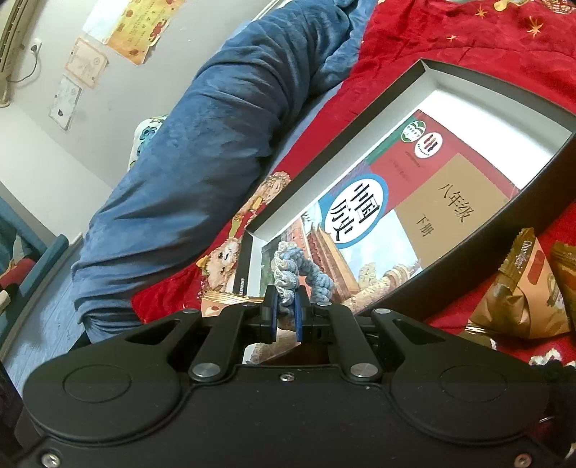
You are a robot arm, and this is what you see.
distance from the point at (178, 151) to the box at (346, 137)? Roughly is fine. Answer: 402 millimetres
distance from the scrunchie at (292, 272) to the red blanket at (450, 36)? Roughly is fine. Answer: 391 millimetres
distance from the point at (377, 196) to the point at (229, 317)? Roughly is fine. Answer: 190 millimetres
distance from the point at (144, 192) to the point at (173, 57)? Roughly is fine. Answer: 757 millimetres
